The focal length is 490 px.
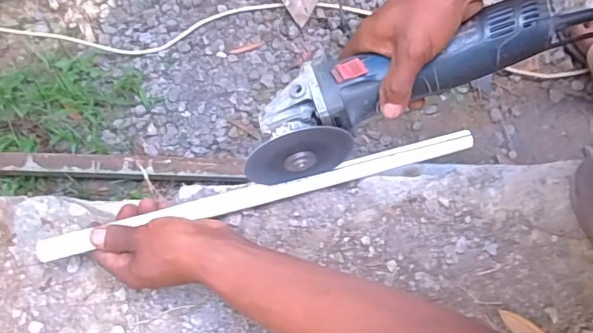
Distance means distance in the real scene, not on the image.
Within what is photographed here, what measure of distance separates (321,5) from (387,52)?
0.75 meters

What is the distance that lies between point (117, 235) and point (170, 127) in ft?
2.06

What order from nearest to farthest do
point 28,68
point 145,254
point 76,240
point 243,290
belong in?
point 243,290 < point 145,254 < point 76,240 < point 28,68

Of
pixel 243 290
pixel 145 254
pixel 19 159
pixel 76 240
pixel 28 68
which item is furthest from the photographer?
pixel 28 68

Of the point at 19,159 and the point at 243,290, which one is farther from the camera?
the point at 19,159

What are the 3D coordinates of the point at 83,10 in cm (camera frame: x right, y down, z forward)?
(-50.5, -37.0, 116.1)

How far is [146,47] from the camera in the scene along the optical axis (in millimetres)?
1110

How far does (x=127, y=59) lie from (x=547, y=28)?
0.91 metres

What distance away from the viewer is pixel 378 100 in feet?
1.41

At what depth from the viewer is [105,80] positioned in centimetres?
107.3

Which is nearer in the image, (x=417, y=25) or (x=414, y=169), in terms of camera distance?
(x=417, y=25)

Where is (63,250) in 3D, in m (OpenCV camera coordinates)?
(-0.214, 0.077, 0.451)

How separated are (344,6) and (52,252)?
34.83 inches

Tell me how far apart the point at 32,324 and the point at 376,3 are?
3.166 ft

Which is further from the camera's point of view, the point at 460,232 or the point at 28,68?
the point at 28,68

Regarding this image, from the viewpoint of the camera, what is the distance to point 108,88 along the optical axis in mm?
1065

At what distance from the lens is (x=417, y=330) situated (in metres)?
0.31

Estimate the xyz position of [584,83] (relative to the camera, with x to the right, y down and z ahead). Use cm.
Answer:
(61.7, -17.7, 104.7)

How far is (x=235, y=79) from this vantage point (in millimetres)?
1084

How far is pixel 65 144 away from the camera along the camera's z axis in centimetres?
101.8

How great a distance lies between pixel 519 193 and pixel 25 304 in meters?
0.49

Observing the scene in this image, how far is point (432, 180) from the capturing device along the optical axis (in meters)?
0.49

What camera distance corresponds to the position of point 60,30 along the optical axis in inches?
45.50
